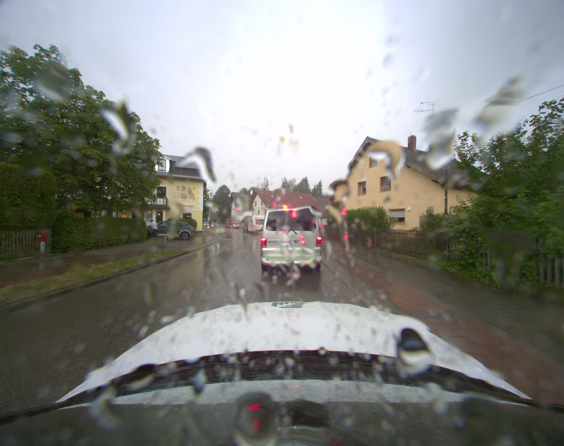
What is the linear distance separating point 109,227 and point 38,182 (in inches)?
170

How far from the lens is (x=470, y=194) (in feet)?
20.0

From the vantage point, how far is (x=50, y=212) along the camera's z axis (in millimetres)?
8429

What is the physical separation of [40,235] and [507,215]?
1493 cm

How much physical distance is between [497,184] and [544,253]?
1845 mm

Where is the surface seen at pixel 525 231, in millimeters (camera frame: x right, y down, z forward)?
(5023, 198, 4425)

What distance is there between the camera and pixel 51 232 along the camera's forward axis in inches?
347

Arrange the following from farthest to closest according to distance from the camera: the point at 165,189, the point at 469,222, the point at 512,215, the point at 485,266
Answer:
1. the point at 165,189
2. the point at 469,222
3. the point at 485,266
4. the point at 512,215

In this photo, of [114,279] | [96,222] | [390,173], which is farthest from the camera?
[390,173]

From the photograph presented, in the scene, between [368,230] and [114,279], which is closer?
[114,279]

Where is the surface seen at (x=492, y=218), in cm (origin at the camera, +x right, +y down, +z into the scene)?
(494, -7, 505)

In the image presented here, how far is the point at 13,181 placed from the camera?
703 centimetres

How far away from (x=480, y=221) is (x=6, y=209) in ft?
47.0

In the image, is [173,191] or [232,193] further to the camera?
[232,193]

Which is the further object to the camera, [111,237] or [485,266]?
[111,237]

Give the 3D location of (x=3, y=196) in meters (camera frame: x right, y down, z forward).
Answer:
(-9.29, -0.82, 6.93)

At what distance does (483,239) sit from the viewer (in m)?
5.09

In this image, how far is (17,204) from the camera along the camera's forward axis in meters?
7.27

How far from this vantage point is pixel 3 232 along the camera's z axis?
23.3ft

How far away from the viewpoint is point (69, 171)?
11.4m

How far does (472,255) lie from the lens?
5324mm

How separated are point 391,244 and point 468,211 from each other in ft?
13.6

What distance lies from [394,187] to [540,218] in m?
12.5
